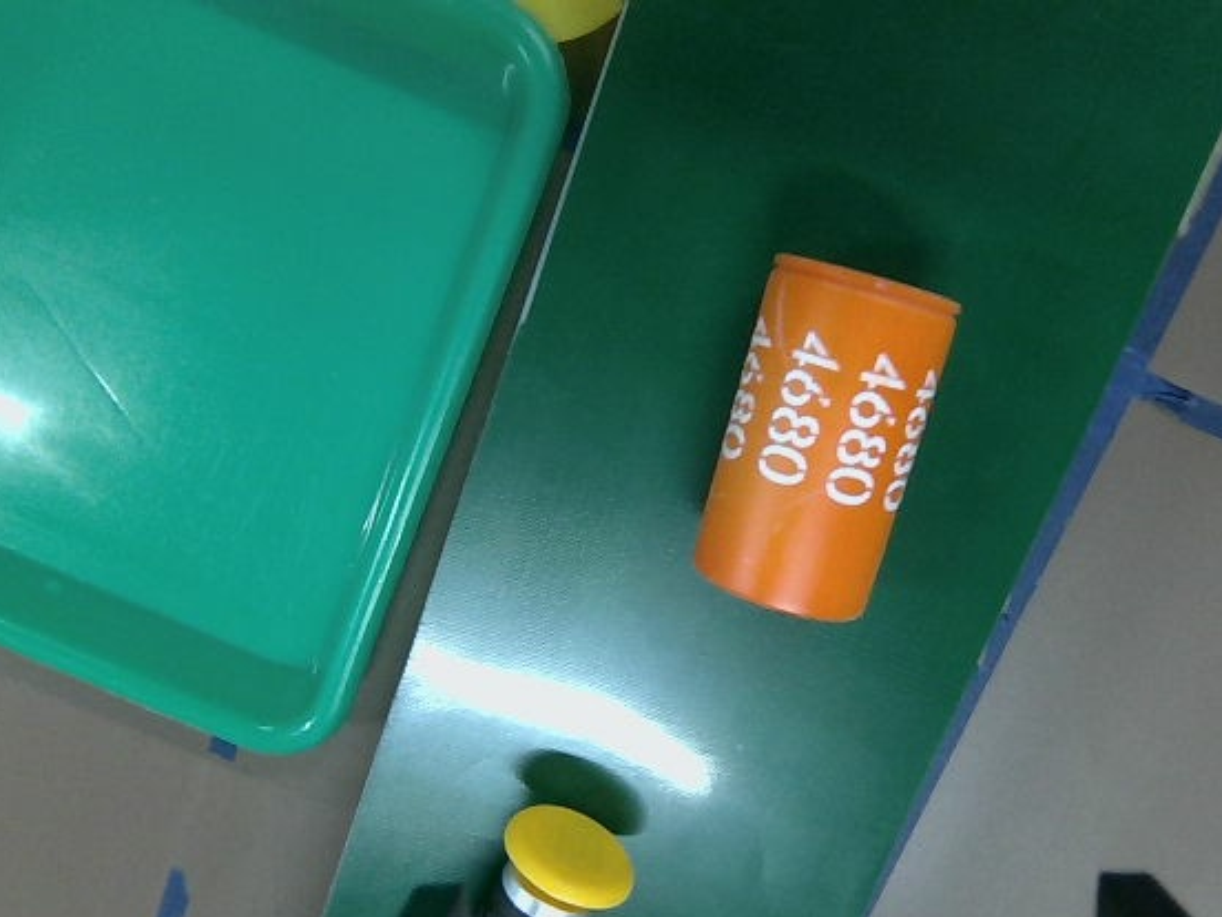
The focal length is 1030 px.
Query: how long is the thing, the yellow button at x=565, y=851
Report lengths in metres. Number only.
Result: 0.04
Query: Is the yellow button at x=565, y=851 small enough across to fit a 0.04 metres opening?
Result: Yes
